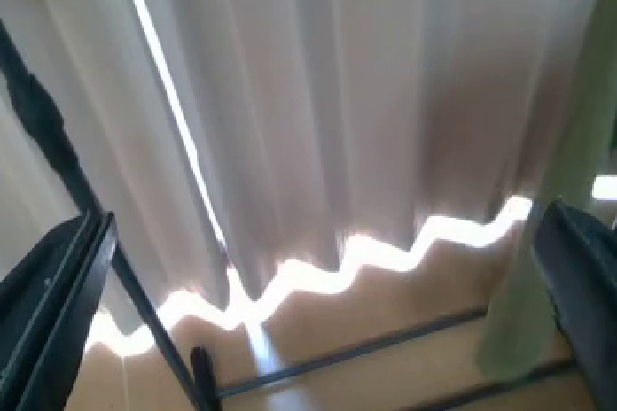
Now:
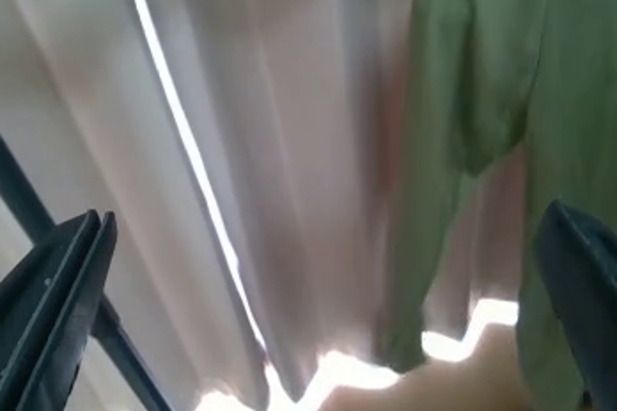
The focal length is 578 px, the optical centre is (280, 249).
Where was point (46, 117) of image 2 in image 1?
[27, 13]
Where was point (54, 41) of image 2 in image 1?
out of view
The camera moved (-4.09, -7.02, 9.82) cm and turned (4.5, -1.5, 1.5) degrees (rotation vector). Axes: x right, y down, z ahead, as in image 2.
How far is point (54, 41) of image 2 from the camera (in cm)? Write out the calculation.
In image 1: out of view, so can't triangulate
Estimated depth: about 46.0 cm
